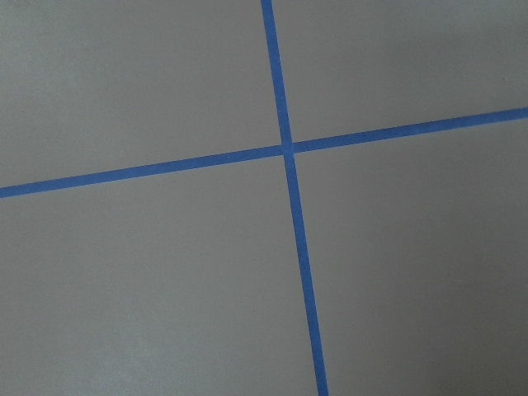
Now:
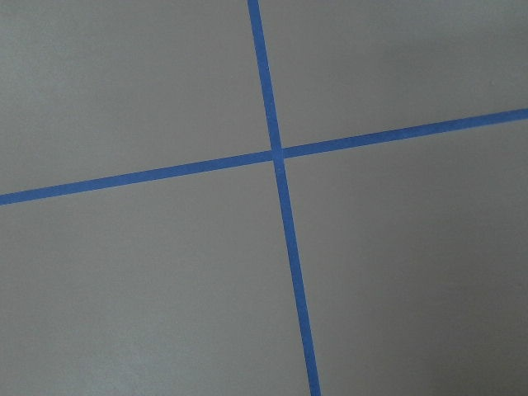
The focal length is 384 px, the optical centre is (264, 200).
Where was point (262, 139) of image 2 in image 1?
[273, 133]
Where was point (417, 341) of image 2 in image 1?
[424, 337]
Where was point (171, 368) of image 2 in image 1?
[178, 361]
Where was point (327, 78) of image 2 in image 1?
[339, 73]
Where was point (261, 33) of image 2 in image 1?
[273, 27]
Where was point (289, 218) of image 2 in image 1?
[299, 212]
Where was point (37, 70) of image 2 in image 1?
[49, 62]
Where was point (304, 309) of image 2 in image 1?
[312, 304]
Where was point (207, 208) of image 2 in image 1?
[216, 202]
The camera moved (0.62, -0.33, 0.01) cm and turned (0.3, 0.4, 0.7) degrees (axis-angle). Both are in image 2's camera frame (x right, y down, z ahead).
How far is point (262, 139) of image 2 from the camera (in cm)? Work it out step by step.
Same point in image 1: (273, 133)
Lens distortion: small
Corrected for the turn = (273, 133) rotated by (-0.3, -0.4, -0.7) degrees = (270, 135)
Disparity in x = 270 - 262 = 8 px, too small to triangulate
Depth ≈ 36.5 cm
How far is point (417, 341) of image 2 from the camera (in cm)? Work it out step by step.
Same point in image 1: (424, 337)
Lens distortion: small
Corrected for the turn = (424, 337) rotated by (-0.3, -0.4, -0.7) degrees = (423, 337)
Disparity in x = 423 - 417 = 6 px, too small to triangulate
Depth ≈ 36.8 cm
